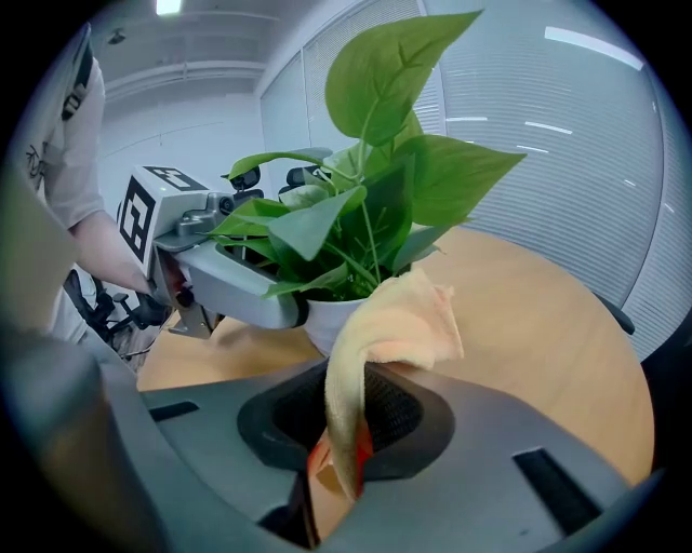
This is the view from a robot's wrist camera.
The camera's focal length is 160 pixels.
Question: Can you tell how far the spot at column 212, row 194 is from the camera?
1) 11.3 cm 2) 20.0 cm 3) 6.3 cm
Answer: 1

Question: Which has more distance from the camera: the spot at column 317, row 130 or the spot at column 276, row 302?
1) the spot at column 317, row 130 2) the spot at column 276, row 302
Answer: 1

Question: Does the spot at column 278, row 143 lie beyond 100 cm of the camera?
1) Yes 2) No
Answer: 1

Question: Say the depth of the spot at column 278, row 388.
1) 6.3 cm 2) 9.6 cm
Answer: 1

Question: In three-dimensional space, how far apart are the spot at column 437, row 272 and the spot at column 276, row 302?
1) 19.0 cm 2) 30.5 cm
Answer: 2

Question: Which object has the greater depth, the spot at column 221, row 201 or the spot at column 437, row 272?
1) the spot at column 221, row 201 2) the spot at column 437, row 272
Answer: 2

